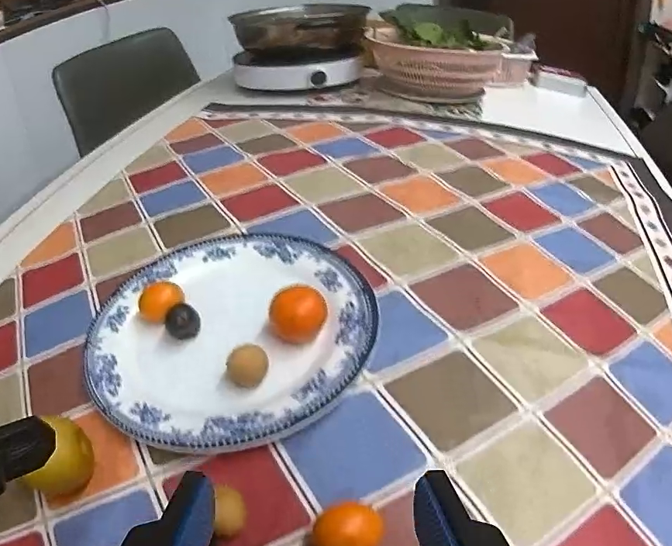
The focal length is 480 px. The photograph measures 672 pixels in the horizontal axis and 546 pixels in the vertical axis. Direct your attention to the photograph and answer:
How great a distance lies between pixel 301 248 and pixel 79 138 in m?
0.676

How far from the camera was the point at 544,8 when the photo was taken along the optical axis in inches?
73.16

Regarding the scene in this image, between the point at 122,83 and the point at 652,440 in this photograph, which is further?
the point at 122,83

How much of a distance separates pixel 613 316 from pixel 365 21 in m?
0.680

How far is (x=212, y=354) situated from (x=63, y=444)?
124mm

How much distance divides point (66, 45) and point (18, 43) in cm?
16.5

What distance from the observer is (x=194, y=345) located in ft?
1.070

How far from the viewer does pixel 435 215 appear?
0.464 metres

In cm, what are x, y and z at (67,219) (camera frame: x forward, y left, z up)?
(49.7, 31.2, 7.3)

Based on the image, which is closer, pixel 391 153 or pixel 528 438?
pixel 528 438

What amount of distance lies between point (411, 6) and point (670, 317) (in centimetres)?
119.8

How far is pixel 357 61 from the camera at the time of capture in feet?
2.645

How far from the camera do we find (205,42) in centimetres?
168.1

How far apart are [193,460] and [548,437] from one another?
0.712 feet

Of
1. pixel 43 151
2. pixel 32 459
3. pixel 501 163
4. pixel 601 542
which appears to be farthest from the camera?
pixel 43 151

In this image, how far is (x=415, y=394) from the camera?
292 mm

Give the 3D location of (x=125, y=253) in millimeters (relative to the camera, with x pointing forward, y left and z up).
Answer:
(430, 201, 23)

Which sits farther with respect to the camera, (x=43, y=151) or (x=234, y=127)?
(x=43, y=151)

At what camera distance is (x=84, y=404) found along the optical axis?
0.942 feet

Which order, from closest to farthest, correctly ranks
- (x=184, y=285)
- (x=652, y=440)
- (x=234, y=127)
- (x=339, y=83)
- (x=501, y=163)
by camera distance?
(x=652, y=440)
(x=184, y=285)
(x=501, y=163)
(x=234, y=127)
(x=339, y=83)

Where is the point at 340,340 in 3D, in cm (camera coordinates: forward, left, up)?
(31.8, -0.3, -4.5)

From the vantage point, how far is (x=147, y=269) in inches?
15.16

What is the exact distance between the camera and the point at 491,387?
0.967 ft
